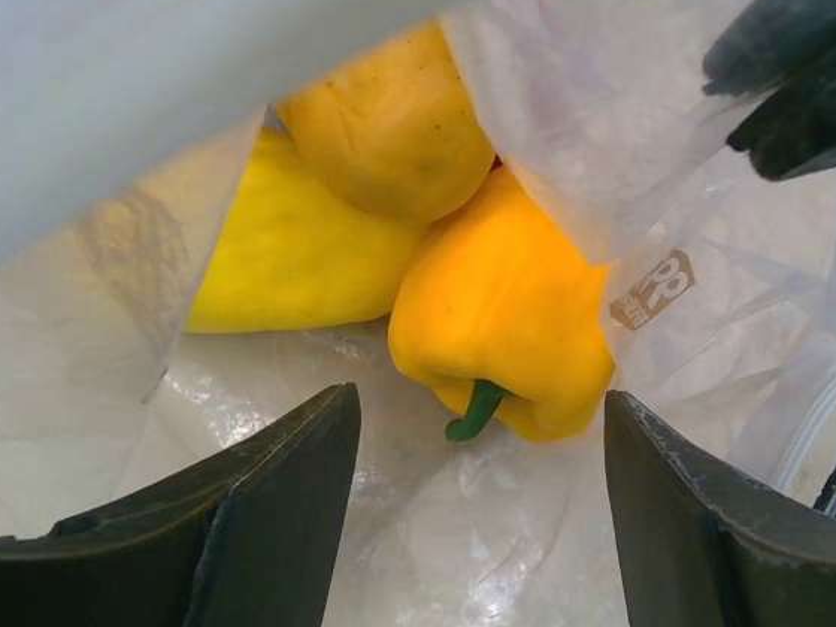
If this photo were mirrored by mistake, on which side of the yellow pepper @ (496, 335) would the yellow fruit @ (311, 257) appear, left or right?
right
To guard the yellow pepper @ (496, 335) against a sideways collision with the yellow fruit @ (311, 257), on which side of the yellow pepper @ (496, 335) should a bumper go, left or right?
left
